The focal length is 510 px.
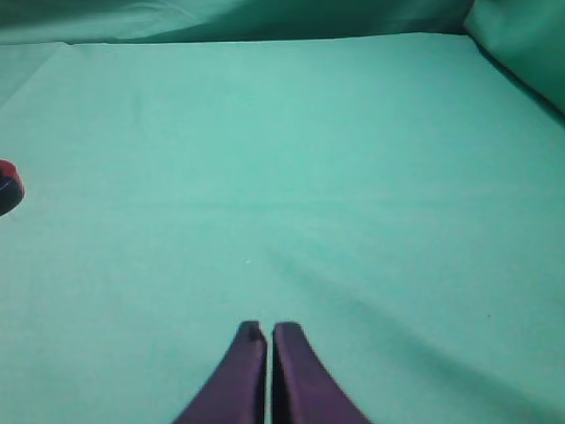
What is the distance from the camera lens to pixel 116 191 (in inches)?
15.59

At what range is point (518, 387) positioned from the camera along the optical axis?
0.835 ft

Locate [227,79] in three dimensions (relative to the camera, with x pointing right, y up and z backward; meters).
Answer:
(-0.061, 0.147, -0.565)

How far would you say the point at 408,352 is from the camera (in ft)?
0.891

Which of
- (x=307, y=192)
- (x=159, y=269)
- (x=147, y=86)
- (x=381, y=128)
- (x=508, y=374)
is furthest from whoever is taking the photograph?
(x=147, y=86)

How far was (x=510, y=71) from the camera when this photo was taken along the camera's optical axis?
1.822ft

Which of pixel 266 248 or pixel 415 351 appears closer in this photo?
pixel 415 351

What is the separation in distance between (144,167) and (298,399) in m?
0.368

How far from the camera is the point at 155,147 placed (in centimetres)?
45.0

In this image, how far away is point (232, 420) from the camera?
75mm

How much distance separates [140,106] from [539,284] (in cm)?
39.3

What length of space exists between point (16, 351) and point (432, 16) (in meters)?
0.616

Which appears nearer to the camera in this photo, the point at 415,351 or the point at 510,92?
the point at 415,351

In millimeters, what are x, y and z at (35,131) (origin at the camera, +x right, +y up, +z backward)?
(-234, 76, -480)

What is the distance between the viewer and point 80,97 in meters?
0.541

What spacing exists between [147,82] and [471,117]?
342mm

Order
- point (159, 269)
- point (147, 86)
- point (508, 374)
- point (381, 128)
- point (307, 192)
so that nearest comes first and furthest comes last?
point (508, 374), point (159, 269), point (307, 192), point (381, 128), point (147, 86)

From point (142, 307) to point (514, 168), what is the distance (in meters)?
0.299

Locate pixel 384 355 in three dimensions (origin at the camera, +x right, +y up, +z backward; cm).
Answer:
(5.3, -7.5, -27.0)

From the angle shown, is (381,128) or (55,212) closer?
(55,212)

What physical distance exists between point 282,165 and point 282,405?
343 mm

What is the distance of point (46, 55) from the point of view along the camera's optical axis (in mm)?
640

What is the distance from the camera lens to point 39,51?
0.655 m
